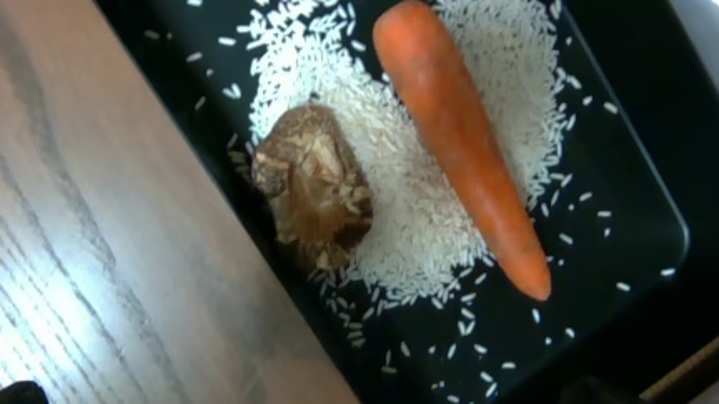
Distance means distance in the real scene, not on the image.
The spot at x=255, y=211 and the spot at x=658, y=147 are 7 in apart.
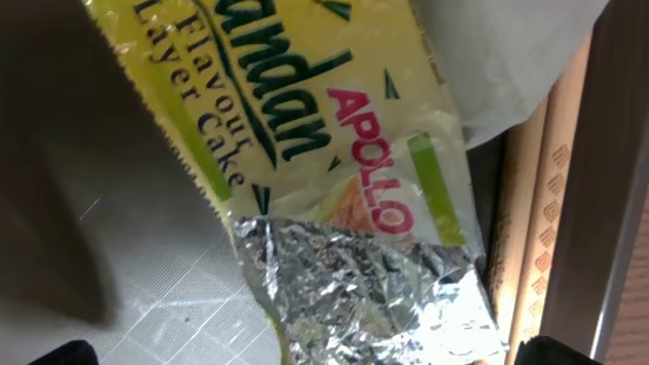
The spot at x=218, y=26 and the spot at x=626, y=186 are 5 in apart.
